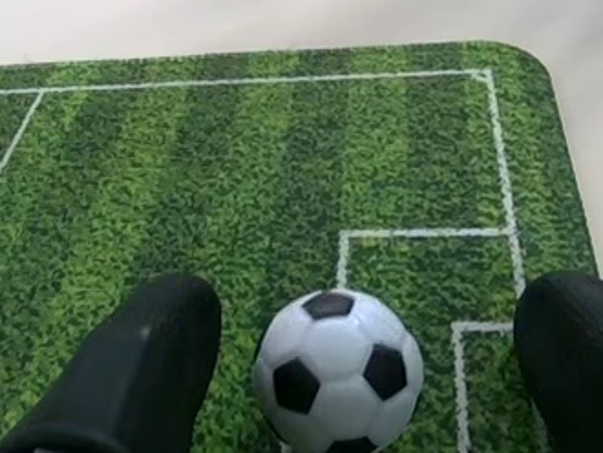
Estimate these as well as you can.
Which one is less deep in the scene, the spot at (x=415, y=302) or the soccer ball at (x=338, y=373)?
soccer ball at (x=338, y=373)
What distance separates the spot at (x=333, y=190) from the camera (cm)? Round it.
15
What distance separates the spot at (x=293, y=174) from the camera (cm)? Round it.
15
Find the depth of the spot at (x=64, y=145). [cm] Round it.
17
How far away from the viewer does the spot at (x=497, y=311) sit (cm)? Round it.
12
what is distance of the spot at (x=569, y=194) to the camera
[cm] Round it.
14
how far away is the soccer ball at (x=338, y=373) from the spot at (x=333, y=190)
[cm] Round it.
6
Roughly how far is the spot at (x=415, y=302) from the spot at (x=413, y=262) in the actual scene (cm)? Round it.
1
